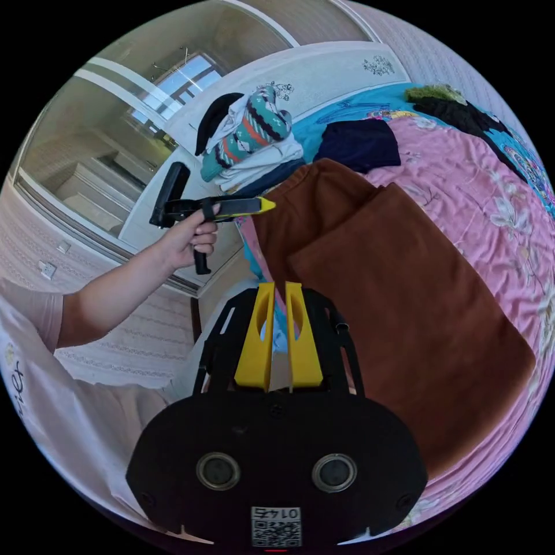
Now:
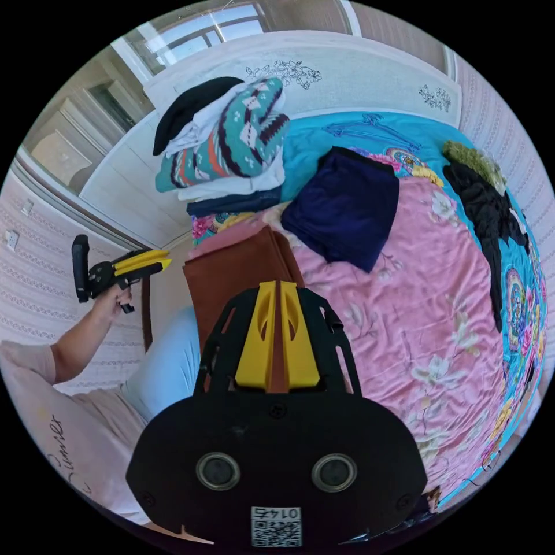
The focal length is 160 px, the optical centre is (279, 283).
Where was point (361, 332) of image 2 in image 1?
[425, 198]
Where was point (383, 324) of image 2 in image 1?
[437, 187]
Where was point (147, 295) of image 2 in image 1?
[196, 328]
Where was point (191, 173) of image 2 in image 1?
[234, 147]
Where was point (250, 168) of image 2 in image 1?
[278, 126]
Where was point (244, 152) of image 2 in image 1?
[272, 115]
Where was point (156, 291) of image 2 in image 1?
[205, 323]
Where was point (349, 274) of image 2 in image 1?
[386, 172]
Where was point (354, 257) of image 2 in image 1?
[382, 160]
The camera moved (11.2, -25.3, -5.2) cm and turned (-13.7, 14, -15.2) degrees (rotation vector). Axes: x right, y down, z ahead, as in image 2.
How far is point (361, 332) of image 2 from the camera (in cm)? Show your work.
In image 1: (425, 198)
Lens distortion: too large to triangulate
Depth by eye ≈ 30.0 cm
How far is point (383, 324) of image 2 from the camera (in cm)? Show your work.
In image 1: (437, 187)
Lens distortion: too large to triangulate
Depth by eye ≈ 29.1 cm
